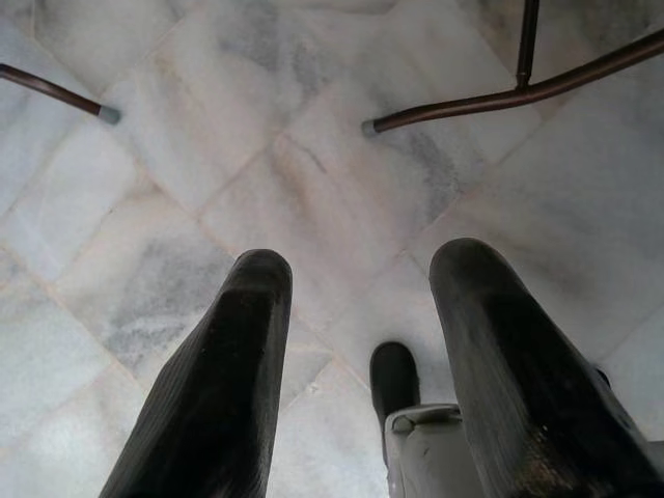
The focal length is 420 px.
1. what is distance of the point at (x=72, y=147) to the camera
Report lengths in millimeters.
716
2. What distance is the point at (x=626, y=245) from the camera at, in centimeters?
65
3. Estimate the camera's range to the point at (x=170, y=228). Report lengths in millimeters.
690
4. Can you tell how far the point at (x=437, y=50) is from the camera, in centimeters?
69
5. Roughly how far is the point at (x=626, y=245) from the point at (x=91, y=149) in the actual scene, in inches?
35
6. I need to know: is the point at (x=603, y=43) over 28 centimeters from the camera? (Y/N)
Y
